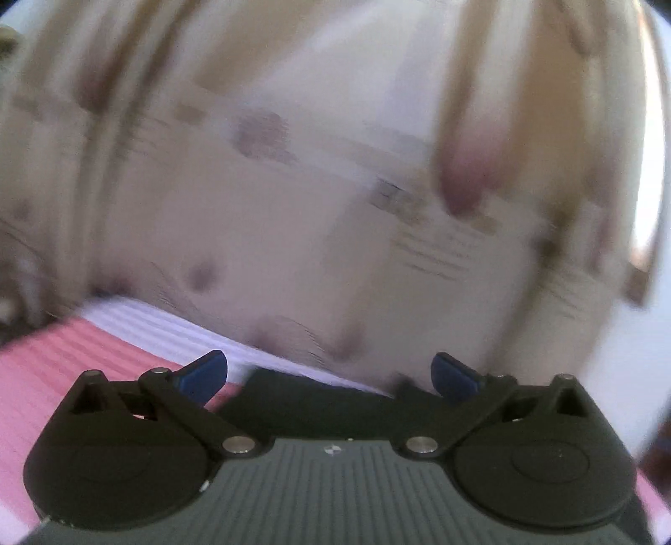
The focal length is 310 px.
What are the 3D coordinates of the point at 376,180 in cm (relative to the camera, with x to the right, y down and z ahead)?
(6.5, -14.1, 42.4)

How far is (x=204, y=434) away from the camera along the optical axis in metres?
0.063

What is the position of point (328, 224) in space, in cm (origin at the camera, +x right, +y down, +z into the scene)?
(-0.3, -7.9, 44.1)

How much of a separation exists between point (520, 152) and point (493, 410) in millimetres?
427

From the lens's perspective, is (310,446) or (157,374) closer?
(310,446)

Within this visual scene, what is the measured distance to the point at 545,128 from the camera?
352mm

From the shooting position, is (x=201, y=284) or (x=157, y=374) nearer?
(x=157, y=374)

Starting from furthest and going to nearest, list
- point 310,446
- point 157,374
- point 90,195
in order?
point 90,195, point 157,374, point 310,446

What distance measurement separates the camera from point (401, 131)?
0.404m

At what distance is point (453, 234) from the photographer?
376 mm

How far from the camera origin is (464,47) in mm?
321

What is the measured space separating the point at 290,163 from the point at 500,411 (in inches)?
16.50

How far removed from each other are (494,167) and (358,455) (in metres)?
0.399

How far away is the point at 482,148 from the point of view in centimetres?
33.0

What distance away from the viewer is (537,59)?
0.326 m

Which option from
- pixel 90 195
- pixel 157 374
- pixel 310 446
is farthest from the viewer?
pixel 90 195

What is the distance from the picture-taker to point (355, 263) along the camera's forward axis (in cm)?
44.6

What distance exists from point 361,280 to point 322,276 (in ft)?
0.188

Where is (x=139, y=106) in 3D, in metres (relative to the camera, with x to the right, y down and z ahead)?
(-0.277, -0.252, 0.340)

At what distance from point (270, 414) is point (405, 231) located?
11.12 inches

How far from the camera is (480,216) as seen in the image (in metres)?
0.380

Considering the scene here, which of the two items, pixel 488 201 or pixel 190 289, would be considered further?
pixel 190 289

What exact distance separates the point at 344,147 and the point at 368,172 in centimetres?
5.0
